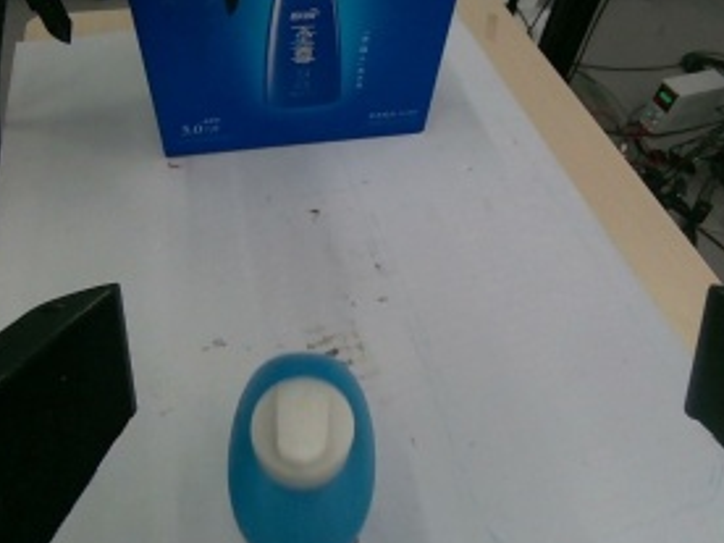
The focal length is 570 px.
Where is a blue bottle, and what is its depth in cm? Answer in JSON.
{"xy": [300, 439], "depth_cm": 17.0}
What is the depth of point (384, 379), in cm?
39.9
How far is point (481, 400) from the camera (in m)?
0.395
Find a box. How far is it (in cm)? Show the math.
Position in the image: (305, 66)
Endpoints: (142, 55), (439, 55)
Apparent size = 439 − 142 = 297 px
True size ≈ 24.0 cm
Distance = focal length × true size ÷ apparent size = 570 × 24.0 ÷ 297 = 46.1 cm
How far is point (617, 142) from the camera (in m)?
1.642
